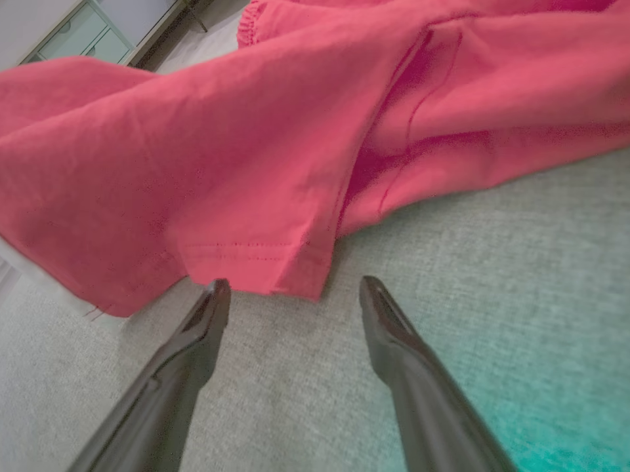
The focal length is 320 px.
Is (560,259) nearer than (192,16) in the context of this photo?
Yes

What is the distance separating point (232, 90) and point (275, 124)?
17 millimetres

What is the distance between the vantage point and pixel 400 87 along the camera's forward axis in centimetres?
11.0

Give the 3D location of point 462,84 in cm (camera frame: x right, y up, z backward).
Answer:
(4.5, 4.6, -10.4)

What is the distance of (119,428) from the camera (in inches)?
2.18

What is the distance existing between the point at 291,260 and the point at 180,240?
57 mm

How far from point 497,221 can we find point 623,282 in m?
0.032

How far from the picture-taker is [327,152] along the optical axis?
0.108 meters

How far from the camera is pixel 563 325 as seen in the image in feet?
0.254

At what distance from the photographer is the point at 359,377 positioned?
0.307ft

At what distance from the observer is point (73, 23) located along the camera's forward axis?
1.614 metres

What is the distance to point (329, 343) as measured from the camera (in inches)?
4.08

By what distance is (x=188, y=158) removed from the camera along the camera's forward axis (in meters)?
0.113

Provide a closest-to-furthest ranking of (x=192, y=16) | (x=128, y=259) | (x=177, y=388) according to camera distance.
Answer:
(x=177, y=388)
(x=128, y=259)
(x=192, y=16)

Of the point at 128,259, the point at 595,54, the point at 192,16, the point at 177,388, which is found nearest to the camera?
the point at 177,388

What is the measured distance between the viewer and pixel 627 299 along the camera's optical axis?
0.075 metres

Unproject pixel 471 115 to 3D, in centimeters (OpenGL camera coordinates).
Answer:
(4.5, 3.5, -9.9)

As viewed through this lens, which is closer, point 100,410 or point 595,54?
point 595,54

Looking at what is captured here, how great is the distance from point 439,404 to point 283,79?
9.7cm

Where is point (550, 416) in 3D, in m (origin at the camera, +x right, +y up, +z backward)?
(0.051, -0.039, -0.070)

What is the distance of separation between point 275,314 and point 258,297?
0.012 meters

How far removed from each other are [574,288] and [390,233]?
5.1 cm

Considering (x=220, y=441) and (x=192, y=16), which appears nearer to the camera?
(x=220, y=441)
